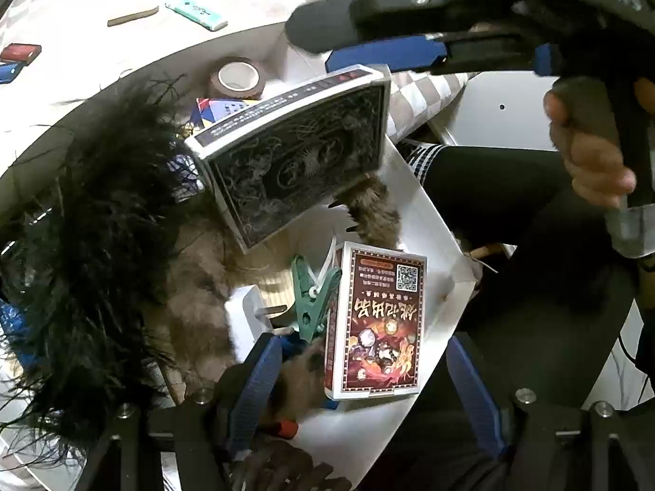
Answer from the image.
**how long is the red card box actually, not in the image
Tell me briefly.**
My estimate is 3.4 inches.

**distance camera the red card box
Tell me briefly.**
6.2 inches.

